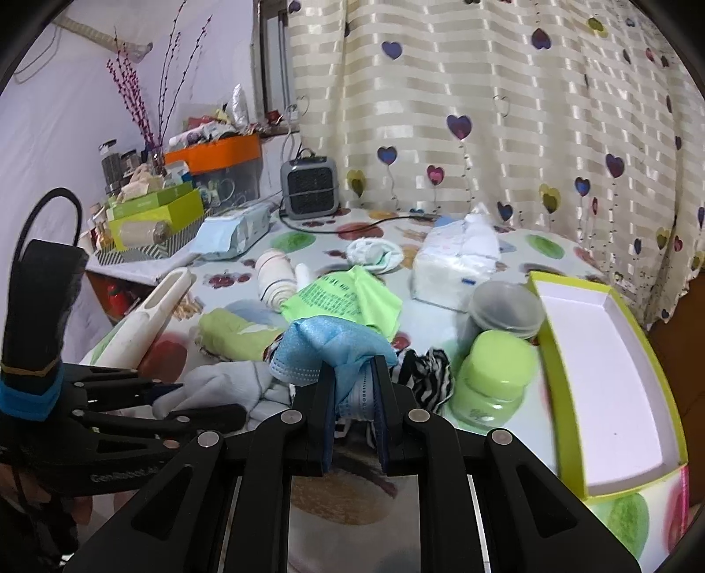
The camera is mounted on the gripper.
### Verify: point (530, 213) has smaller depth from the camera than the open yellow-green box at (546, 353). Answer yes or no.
no

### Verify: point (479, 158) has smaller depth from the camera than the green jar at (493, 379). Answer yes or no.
no

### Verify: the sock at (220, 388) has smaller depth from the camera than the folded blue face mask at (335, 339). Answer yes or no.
no

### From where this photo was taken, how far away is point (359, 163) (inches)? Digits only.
24

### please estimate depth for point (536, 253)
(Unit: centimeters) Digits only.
40

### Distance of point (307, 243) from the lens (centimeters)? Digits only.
46

